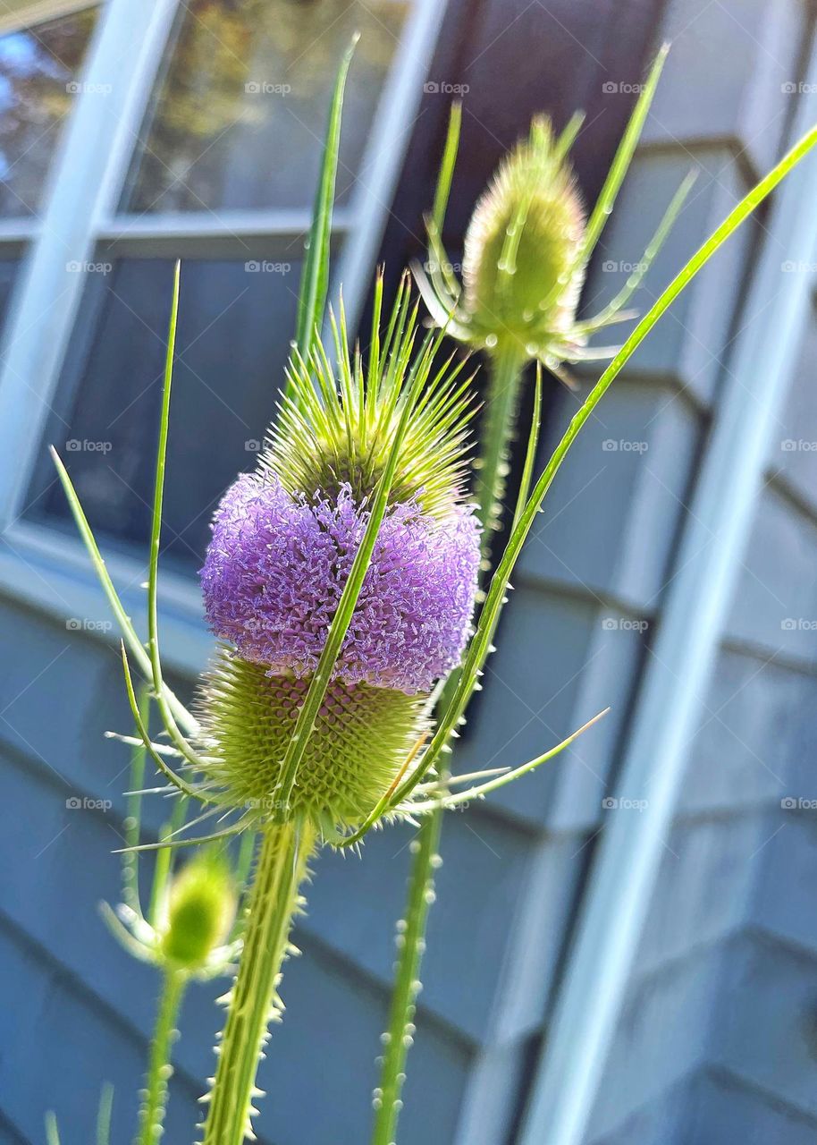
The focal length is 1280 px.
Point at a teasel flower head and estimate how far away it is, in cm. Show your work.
Pixel: (313, 572)
Endpoints: (285, 816), (404, 279)
Size in pixels = √((404 − 285)² + (816 − 279)²) = 550 px
True size ≈ 7.9 cm
Distance = focal length × true size / size in pixels = 1280 × 7.9 / 550 = 18.4 cm
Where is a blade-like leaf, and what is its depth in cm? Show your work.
Pixel: (114, 594)
Endpoints: (50, 448), (190, 732)
Size in pixels = √((190 − 50)² + (732 − 448)²) = 317 px
True size ≈ 4.3 cm
Distance = focal length × true size / size in pixels = 1280 × 4.3 / 317 = 17.4 cm
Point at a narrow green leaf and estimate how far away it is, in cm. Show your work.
Pixel: (323, 222)
Endpoints: (292, 394), (357, 33)
Size in pixels = √((357 − 292)² + (394 − 33)²) = 367 px
True size ≈ 5.3 cm
Distance = focal length × true size / size in pixels = 1280 × 5.3 / 367 = 18.5 cm
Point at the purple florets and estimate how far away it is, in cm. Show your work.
Pixel: (311, 572)
Endpoints: (206, 559), (472, 609)
Size in pixels = √((472 − 206)² + (609 − 559)²) = 271 px
True size ≈ 3.8 cm
Distance = focal length × true size / size in pixels = 1280 × 3.8 / 271 = 17.9 cm
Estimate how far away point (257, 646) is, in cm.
18.3
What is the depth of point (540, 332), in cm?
25.7
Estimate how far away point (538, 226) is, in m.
0.277
